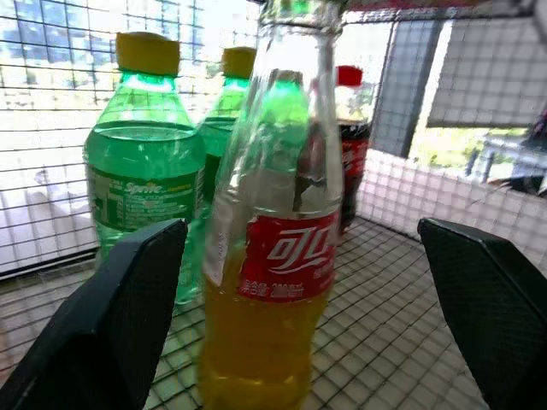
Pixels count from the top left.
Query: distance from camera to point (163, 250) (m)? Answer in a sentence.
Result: In this image, the depth of point (163, 250) is roughly 0.084 m.
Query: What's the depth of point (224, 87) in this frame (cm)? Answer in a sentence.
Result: Seen from the camera, point (224, 87) lies at a depth of 21.7 cm.
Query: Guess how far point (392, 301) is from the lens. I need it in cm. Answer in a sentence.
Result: The z-distance from the camera to point (392, 301) is 27.3 cm.
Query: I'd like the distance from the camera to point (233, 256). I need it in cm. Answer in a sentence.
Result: Point (233, 256) sits 13.0 cm from the camera.
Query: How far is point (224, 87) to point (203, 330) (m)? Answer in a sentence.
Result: A straight line from point (224, 87) to point (203, 330) would be 0.159 m long.
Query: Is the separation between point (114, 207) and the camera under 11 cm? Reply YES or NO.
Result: NO
